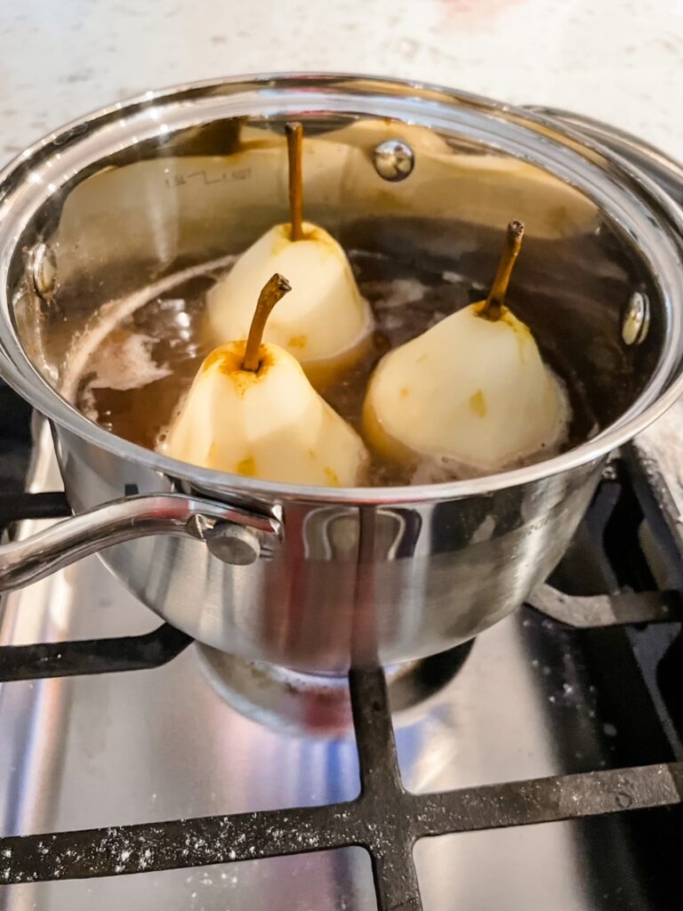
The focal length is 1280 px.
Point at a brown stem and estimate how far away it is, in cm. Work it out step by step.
Pixel: (295, 179)
Edge pixels: (294, 123), (297, 239)
Size in the image = √((297 − 294)² + (239 − 123)²) = 116 px
Actual size ≈ 3.9 cm
Depth = focal length × actual size ÷ size in the image = 1280 × 3.9 ÷ 116 = 43.0 cm
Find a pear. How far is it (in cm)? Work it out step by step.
Pixel: (314, 294)
Edge pixels: (289, 124), (316, 375)
Size in the image = √((316 − 289)² + (375 − 124)²) = 252 px
Actual size ≈ 8.8 cm
Depth = focal length × actual size ÷ size in the image = 1280 × 8.8 ÷ 252 = 44.7 cm
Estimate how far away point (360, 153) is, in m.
0.462
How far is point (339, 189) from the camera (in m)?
0.477
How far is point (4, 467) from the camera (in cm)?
47.3
